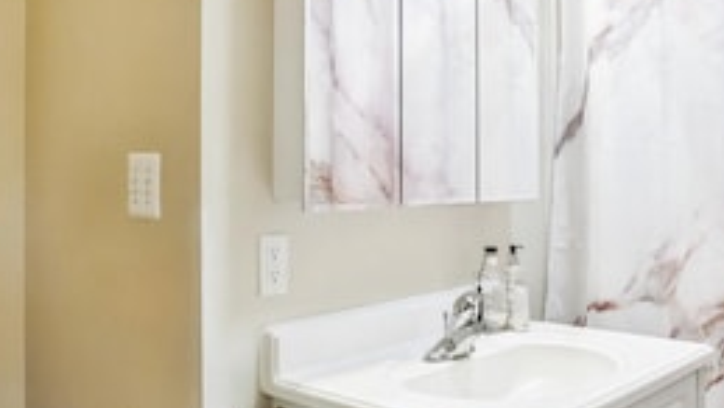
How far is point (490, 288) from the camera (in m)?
1.944
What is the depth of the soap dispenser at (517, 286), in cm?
195.8
